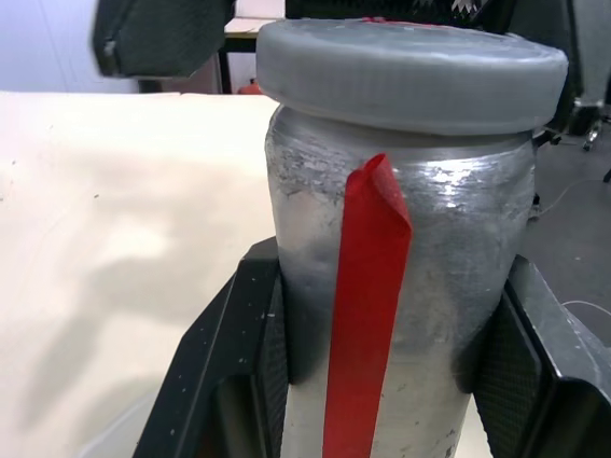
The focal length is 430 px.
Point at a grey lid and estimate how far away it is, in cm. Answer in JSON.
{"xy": [391, 74], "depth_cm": 5.4}
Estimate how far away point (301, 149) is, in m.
0.06
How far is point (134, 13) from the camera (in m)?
0.06
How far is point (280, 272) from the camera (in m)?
0.07
